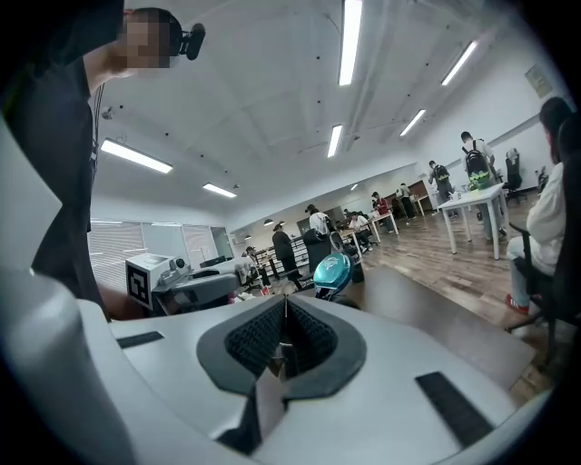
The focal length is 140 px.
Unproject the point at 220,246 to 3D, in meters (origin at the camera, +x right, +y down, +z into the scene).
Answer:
(-2.424, 0.602, 4.558)

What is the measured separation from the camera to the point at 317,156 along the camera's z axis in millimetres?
4608

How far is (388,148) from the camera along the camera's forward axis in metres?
4.173

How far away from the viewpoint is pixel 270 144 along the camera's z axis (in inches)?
141.91

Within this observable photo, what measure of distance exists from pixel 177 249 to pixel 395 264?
4875 mm

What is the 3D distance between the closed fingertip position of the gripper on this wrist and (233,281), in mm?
90

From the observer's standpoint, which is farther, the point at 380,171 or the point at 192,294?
the point at 380,171

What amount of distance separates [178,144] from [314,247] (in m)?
3.577

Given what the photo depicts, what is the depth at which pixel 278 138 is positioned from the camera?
11.266 ft

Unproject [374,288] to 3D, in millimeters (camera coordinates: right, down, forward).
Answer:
(387, 265, 532)

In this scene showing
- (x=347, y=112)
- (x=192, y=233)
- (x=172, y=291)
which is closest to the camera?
(x=172, y=291)

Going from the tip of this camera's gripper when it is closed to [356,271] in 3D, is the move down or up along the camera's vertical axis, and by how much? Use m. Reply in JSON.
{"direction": "down", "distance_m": 0.163}

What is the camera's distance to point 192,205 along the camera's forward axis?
397.1 cm

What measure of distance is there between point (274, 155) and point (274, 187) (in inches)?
43.77

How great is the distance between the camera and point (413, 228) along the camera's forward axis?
3.456 meters

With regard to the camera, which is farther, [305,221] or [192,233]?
[305,221]

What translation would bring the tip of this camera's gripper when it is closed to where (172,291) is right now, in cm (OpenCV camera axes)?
(-15.0, 3.2, 3.8)

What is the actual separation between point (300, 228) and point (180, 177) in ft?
14.377

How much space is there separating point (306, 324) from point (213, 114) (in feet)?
11.316

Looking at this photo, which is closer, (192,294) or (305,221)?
(192,294)

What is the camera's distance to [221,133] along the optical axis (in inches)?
103.35

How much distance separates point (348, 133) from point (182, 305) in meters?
5.234

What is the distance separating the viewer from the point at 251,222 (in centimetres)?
489.8

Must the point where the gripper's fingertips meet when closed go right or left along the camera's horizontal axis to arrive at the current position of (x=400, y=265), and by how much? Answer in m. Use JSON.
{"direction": "right", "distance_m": 1.931}

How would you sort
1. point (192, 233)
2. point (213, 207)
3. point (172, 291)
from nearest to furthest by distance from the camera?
point (172, 291) → point (192, 233) → point (213, 207)

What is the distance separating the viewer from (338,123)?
3250mm

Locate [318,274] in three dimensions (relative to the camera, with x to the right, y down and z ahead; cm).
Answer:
(5.8, 8.8, 25.6)
